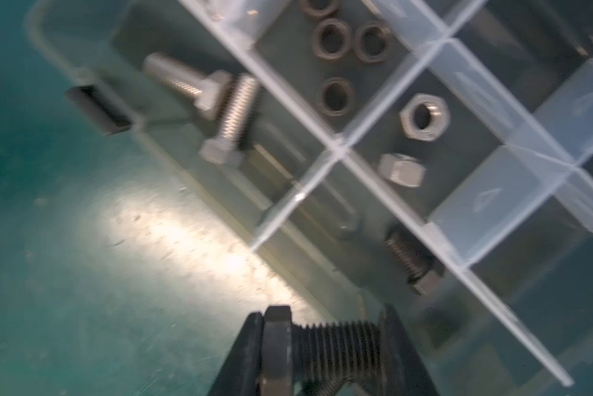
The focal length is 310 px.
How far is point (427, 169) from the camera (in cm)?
18.4
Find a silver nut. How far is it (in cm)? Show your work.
Pixel: (426, 111)
Edges: (400, 117), (448, 117)
Size in pixels = 448 - 400 = 48 px
True size ≈ 2.6 cm
Distance = focal length * true size / size in pixels = 310 * 2.6 / 48 = 16.8 cm
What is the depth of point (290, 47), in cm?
17.9
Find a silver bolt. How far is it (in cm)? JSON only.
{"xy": [204, 88], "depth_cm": 16.7}
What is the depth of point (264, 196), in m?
0.20
